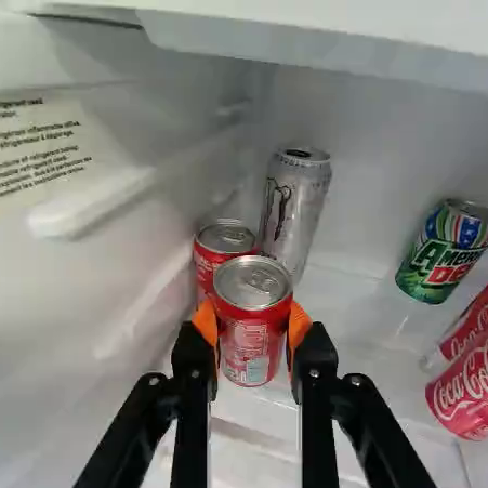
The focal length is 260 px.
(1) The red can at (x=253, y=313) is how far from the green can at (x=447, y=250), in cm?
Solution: They're about 26 cm apart.
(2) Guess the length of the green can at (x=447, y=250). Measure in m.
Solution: Maybe 0.13 m.
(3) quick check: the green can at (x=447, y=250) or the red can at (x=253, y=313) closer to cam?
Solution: Closer: the red can
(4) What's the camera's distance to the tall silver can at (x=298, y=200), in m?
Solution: Maybe 0.25 m.
